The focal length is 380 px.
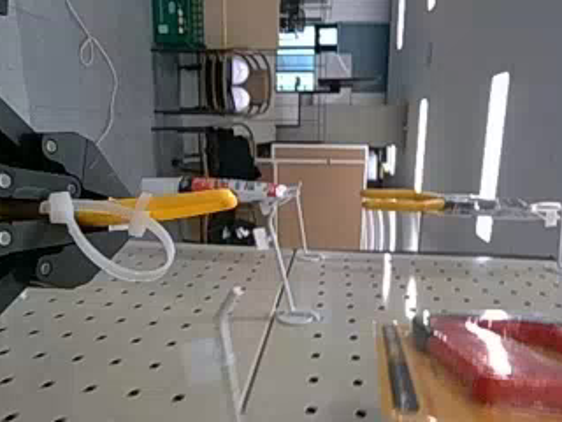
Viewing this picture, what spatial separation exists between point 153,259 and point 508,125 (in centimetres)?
281.1

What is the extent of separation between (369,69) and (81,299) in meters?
6.494

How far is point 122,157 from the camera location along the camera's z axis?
2.611 m

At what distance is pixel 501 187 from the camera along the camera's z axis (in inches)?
105.15

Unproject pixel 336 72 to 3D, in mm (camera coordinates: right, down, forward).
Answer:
(908, -2258, 6202)

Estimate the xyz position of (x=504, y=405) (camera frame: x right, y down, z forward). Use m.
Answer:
(0.070, 0.061, 0.118)

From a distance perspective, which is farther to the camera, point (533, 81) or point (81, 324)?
point (533, 81)

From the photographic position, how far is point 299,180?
344.7cm

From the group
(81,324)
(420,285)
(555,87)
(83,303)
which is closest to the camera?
(81,324)

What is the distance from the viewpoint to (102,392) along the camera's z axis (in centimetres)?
23.9

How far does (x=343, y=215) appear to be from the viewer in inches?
135.90

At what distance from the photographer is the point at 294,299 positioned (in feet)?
1.239

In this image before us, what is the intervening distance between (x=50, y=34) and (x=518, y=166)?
111.84 inches

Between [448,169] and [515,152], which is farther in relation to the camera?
[448,169]

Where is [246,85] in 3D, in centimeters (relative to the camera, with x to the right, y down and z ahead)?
(-28.0, -103.3, 313.3)

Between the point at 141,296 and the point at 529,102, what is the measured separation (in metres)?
2.726

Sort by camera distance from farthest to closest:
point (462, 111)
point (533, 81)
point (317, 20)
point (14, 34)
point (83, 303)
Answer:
1. point (317, 20)
2. point (462, 111)
3. point (533, 81)
4. point (14, 34)
5. point (83, 303)

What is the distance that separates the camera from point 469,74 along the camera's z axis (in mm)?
3270

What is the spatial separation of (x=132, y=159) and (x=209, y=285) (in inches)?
101.56

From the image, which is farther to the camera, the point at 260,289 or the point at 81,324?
the point at 260,289

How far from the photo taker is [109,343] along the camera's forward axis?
29.5 cm

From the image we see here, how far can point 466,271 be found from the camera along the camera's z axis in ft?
1.497

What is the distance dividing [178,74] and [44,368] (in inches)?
142.56
